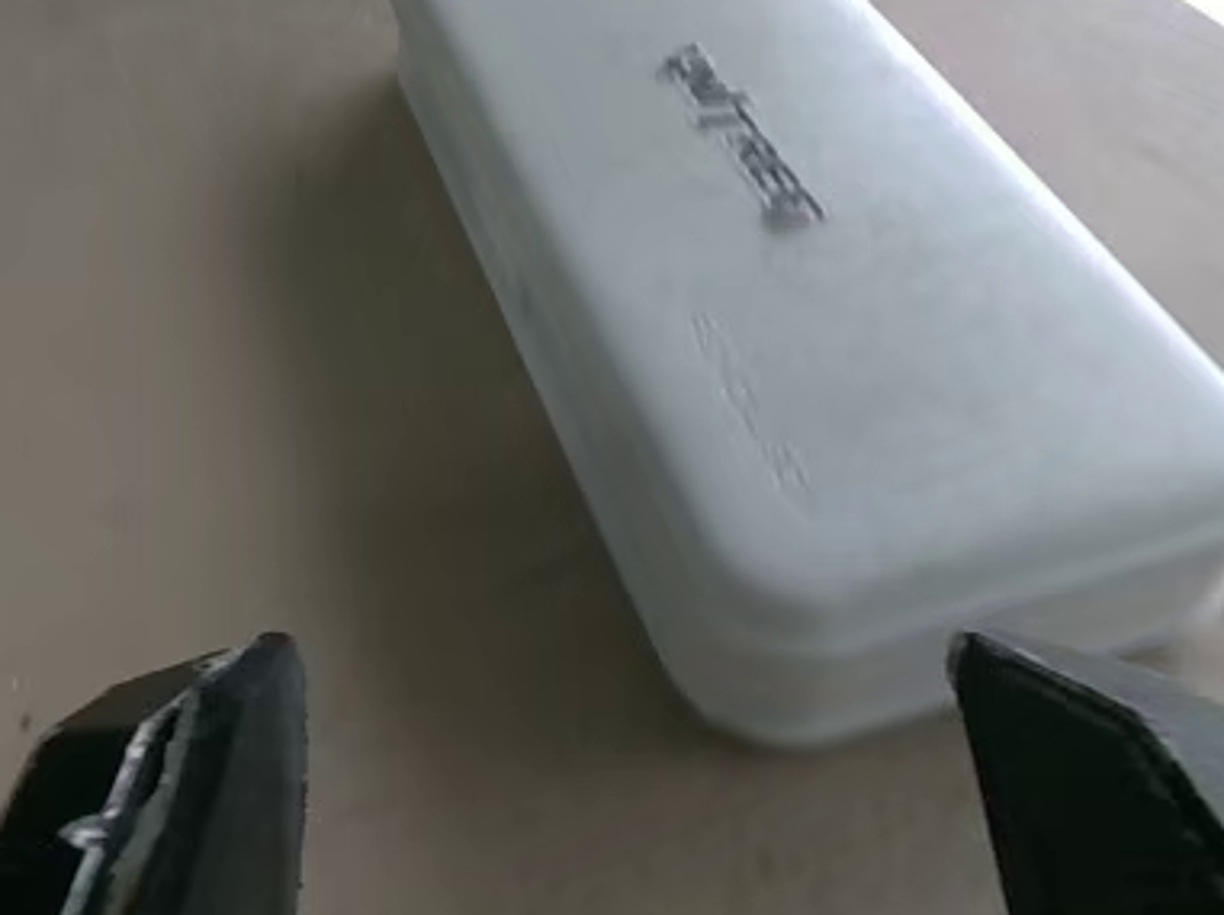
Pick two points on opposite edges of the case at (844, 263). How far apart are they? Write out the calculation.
True size ≈ 8.4 cm
Edge pixels: (539, 399), (1035, 178)
Size in pixels = sqrt((1035 - 539)^2 + (399 - 178)^2) = 543 px
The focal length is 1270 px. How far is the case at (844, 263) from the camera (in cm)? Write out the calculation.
Depth = focal length * true size / size in pixels = 1270 * 8.4 / 543 = 19.6 cm
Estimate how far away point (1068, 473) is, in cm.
16.1
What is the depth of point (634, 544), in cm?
17.9
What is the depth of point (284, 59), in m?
0.280
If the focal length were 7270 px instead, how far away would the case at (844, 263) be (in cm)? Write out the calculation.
Depth = focal length * true size / size in pixels = 7270 * 8.4 / 543 = 112.5 cm
